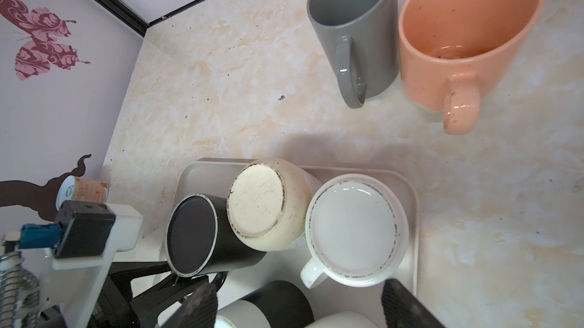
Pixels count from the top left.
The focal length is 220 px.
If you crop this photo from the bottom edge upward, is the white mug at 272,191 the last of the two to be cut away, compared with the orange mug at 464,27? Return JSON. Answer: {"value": "no"}
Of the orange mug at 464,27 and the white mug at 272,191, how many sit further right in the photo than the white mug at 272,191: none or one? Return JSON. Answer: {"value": "one"}
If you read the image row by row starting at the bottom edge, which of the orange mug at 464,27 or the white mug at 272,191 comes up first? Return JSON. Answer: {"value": "the white mug"}
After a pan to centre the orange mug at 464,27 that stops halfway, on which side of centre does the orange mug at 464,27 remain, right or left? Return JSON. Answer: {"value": "right"}
